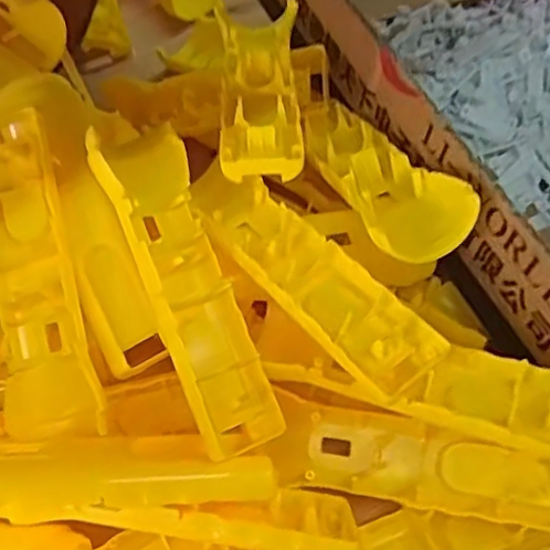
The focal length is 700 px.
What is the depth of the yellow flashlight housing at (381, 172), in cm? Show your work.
Opposite edges: (302, 112), (476, 221)
Physical size ≈ 11.1 cm
Size in the image = sqrt((476 - 302)^2 + (221 - 112)^2) = 205 px
Depth = focal length * physical size / size in the image = 700 * 11.1 / 205 = 37.9 cm
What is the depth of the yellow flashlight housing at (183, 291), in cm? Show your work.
Opposite edges: (129, 139), (255, 446)
Physical size ≈ 15.6 cm
Size in the image = sqrt((255 - 129)^2 + (446 - 139)^2) = 332 px
Depth = focal length * physical size / size in the image = 700 * 15.6 / 332 = 32.9 cm
